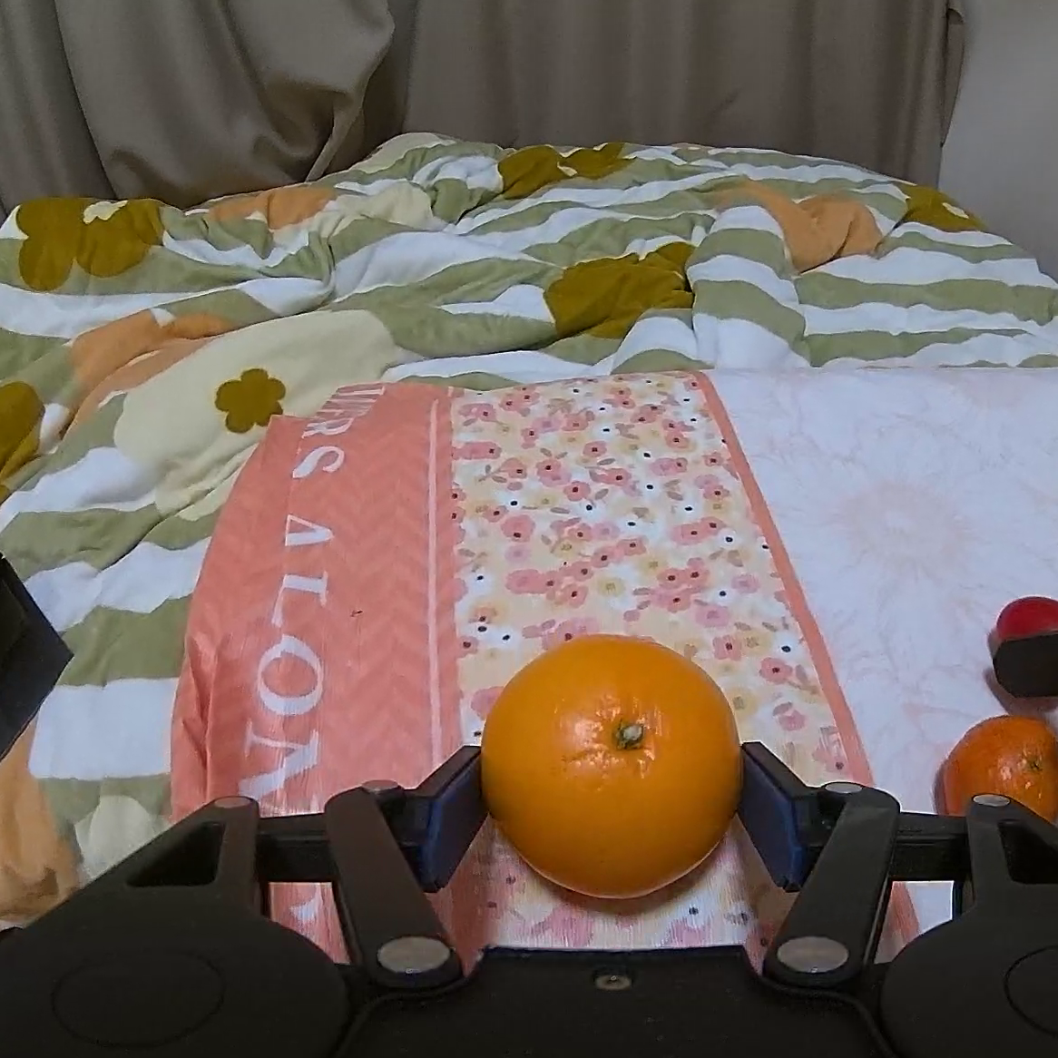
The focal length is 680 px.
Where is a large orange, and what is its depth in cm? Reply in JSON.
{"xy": [612, 750], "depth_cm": 12.4}
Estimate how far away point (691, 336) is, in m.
0.55
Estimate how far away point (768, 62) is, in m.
1.01
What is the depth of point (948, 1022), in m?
0.05
